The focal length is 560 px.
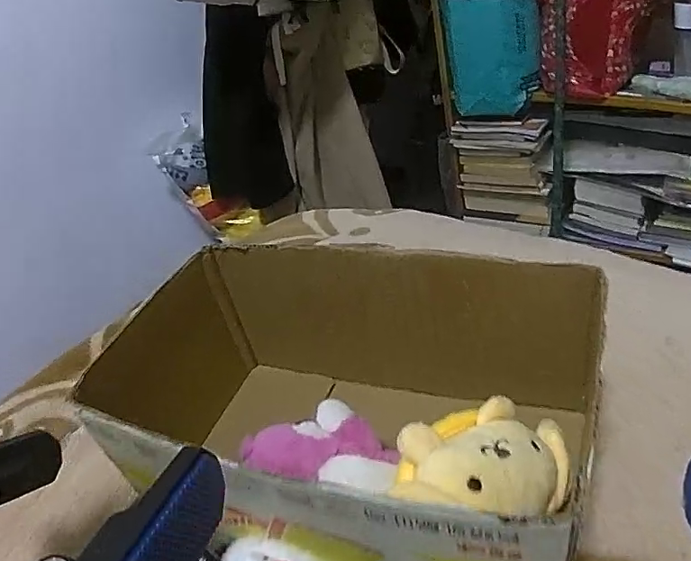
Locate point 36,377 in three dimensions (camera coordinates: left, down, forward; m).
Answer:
(0.325, 0.095, 0.508)

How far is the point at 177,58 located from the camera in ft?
4.091

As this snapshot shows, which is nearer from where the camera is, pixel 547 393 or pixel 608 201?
pixel 547 393

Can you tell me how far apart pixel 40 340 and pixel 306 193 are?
2.404 ft

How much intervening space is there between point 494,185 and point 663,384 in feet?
2.834

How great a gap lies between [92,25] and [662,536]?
4.404 feet

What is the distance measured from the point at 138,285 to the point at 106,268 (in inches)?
3.99

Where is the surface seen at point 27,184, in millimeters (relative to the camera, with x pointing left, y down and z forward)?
(719, -211, 1084)

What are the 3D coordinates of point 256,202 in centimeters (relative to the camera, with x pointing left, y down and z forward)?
(20.1, -17.2, 122.3)

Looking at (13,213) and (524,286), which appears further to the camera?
(13,213)

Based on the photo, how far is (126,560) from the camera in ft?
0.241

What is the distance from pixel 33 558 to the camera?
0.999 ft

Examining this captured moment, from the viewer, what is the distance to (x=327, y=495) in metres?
0.189

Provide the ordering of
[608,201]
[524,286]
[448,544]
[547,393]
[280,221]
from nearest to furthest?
[448,544]
[524,286]
[547,393]
[280,221]
[608,201]

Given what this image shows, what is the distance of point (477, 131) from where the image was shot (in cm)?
108.0

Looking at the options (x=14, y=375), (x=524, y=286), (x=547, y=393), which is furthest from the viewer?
(x=14, y=375)

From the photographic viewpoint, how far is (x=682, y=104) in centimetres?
82.7

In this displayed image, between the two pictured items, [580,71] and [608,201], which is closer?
[580,71]

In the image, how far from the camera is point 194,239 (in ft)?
4.674

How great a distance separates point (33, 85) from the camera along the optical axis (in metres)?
1.035

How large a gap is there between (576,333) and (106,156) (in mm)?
1193

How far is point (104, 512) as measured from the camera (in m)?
0.332

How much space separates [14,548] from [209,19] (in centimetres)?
106.1
